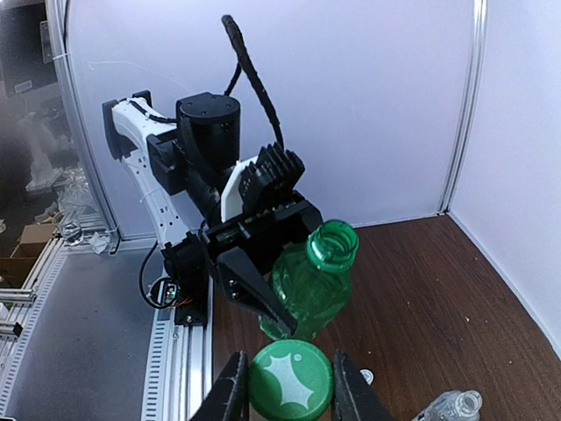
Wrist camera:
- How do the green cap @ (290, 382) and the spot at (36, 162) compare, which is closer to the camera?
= green cap @ (290, 382)
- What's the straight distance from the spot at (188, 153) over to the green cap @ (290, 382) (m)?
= 0.228
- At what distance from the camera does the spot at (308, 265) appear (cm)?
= 19.6
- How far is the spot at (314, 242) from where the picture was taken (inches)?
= 6.9
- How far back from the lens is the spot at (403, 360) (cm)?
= 47.1
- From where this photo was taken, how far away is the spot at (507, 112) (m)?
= 0.568
